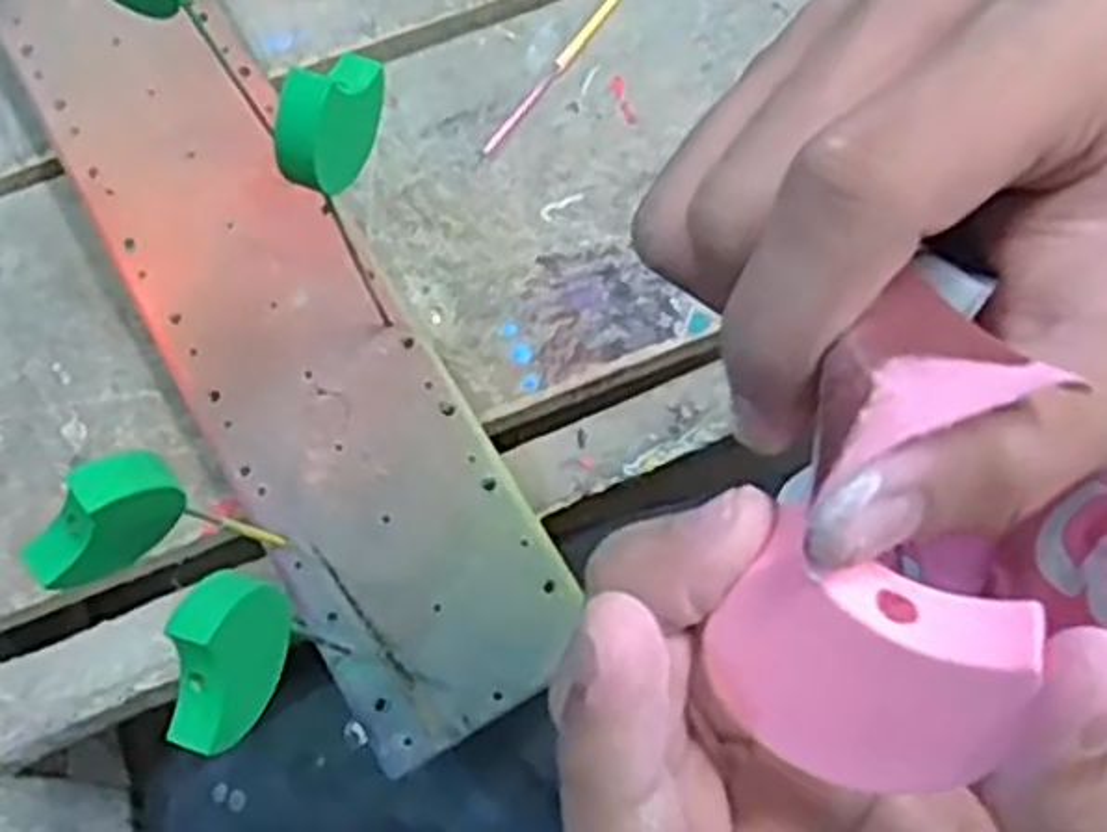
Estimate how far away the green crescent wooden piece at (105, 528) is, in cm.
29.5
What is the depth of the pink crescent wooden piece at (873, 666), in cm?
15.5
